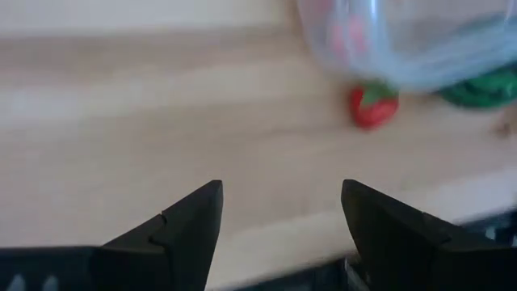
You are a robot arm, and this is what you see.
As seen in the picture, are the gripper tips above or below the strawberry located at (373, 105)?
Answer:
In the picture, the gripper tips are below the strawberry located at (373, 105).
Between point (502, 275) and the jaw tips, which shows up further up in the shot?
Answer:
In the shot, the jaw tips appear further up.
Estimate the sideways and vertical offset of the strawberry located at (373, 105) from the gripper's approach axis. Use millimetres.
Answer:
It's 64 millimetres right and 23 millimetres up.
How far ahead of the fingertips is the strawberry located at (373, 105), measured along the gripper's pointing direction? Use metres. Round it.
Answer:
Still 0.08 metres.
